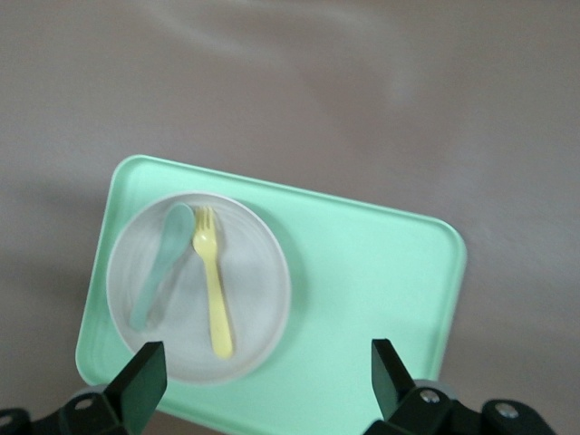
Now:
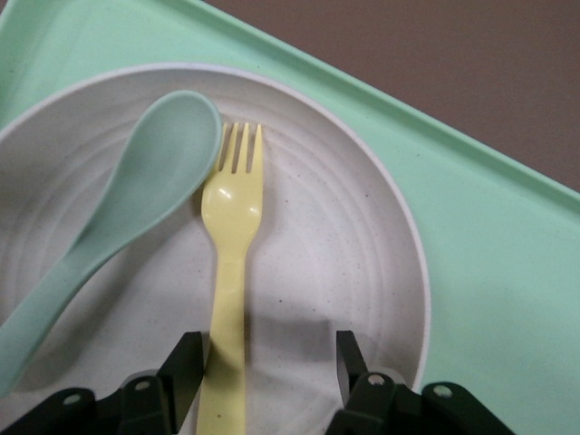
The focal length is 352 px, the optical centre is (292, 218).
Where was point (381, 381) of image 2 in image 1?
on the gripper
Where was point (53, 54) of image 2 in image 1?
[130, 197]
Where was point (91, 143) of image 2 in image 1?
[150, 230]
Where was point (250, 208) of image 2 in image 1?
[212, 242]
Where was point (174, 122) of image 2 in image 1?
[177, 215]
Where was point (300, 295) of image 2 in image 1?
[244, 273]
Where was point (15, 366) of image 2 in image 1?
[142, 317]
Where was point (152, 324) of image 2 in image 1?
[188, 297]
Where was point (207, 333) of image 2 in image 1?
[210, 296]
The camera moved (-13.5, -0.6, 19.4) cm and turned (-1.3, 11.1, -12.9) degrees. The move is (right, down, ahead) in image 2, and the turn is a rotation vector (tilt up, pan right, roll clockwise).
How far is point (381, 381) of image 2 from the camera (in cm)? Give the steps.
In image 1: it moves with the camera, so can't triangulate
Estimated depth ≈ 11.1 cm
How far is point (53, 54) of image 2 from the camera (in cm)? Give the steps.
In image 1: (130, 197)
Lens distortion: small
Corrected for the turn = (130, 197) rotated by (1.3, -11.1, 12.9) degrees = (49, 138)
Shift in y = 138 − 54 = 84 px
Pixels from centre = 138 − 218 = -80 px
Depth = (focal length × move down − pixels from centre × move ahead) ÷ shift = (352 × (-0.6) − (-80) × 19.4) ÷ 84 = (-211.2 − (-1552)) ÷ 84 = 1340.8 ÷ 84 = 16.0 cm
